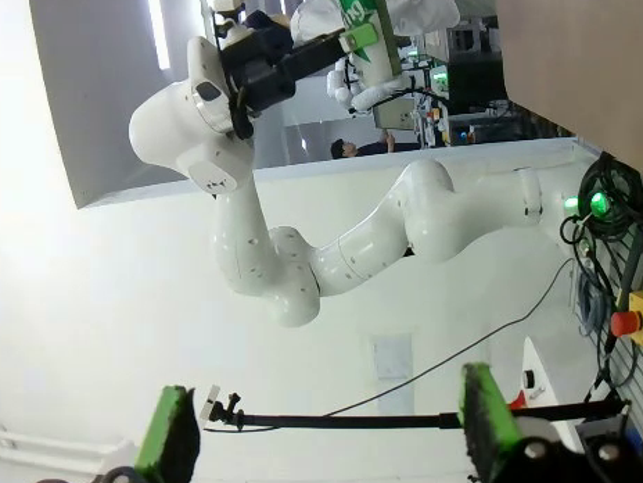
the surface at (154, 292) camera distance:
2.126 m.
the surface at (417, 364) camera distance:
2.210 m.
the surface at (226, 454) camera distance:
2.662 m.
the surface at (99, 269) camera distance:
2.106 m.
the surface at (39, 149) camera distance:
1.912 m.
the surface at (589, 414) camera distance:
0.602 m.
